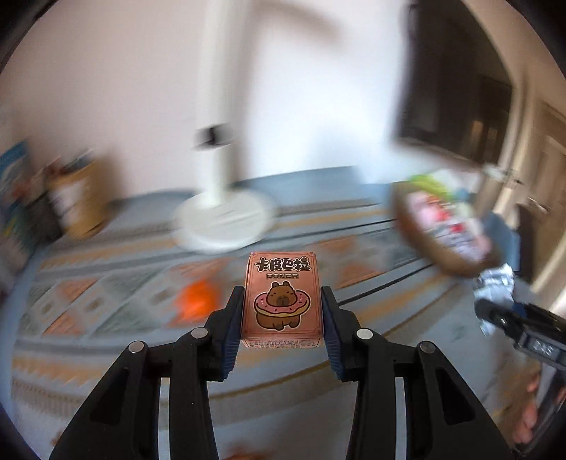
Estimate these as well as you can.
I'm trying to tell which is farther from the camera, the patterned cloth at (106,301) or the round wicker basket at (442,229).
The round wicker basket.
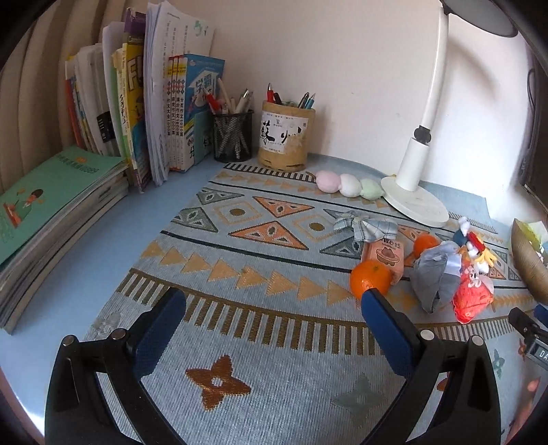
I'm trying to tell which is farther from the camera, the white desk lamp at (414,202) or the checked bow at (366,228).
The white desk lamp.
